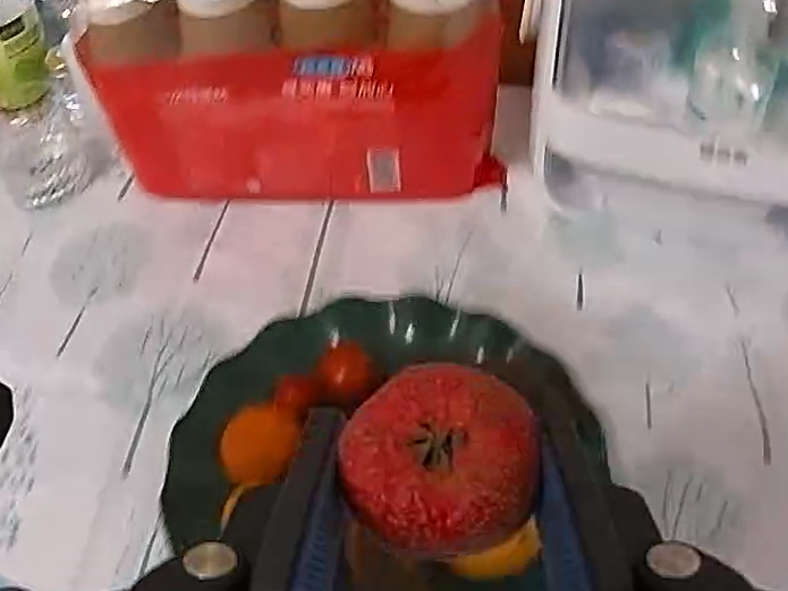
true width of the red fruit near (438, 457): 1.2 in
